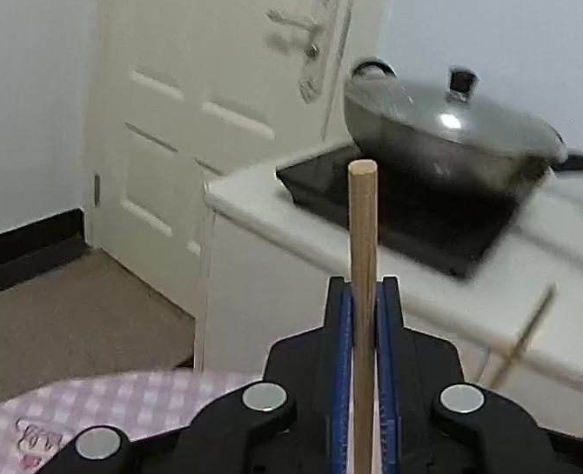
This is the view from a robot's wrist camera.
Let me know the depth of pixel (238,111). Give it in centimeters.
127.7
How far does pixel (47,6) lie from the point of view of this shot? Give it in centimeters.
138.9
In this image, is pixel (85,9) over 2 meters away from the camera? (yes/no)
No.
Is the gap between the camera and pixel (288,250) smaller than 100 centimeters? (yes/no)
Yes.
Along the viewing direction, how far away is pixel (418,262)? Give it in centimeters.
61.9
